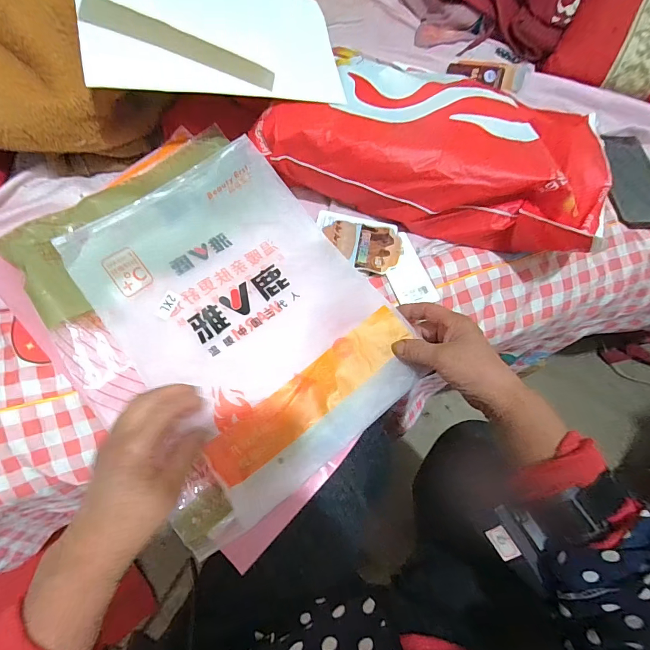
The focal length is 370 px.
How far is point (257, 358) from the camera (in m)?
0.373
